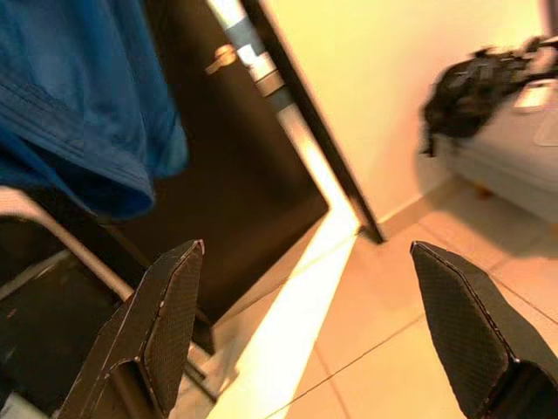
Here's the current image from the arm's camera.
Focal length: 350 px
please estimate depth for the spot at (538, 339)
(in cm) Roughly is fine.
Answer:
7cm or so.
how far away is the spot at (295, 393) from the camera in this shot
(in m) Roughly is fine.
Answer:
That's 1.00m.
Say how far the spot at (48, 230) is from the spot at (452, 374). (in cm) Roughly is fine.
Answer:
Best guess: 113cm.
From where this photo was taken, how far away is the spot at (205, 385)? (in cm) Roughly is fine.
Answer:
It's roughly 114cm from the lens.
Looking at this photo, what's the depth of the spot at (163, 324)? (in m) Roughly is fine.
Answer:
Its depth is about 0.08m.
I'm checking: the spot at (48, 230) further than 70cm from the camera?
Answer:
Yes.
